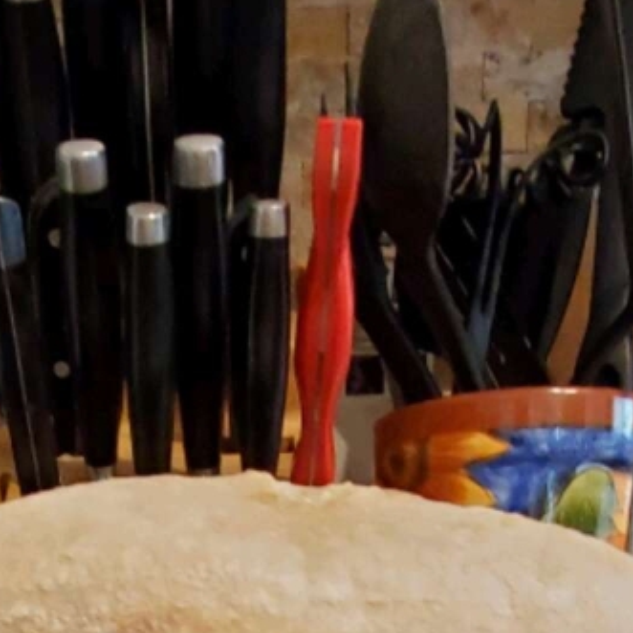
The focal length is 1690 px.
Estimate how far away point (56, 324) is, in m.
0.717
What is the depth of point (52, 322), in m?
0.716
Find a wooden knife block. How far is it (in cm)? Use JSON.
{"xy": [73, 467], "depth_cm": 81.4}
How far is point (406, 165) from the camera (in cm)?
70.1
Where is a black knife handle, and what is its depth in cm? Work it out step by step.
Pixel: (199, 297)
Opposite edges: (199, 136), (203, 473)
Size in pixels = √((203 - 199)² + (473 - 136)²) = 337 px
True size ≈ 13.8 cm
Depth = focal length · true size / size in pixels = 1690 · 13.8 / 337 = 69.2 cm
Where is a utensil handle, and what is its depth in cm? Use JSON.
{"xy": [14, 343], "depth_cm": 68.1}
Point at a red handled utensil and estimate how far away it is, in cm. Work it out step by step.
Pixel: (327, 297)
Opposite edges: (312, 484), (339, 117)
Size in pixels = √((339 - 312)² + (484 - 117)²) = 368 px
True size ≈ 15.2 cm
Depth = focal length · true size / size in pixels = 1690 · 15.2 / 368 = 69.8 cm
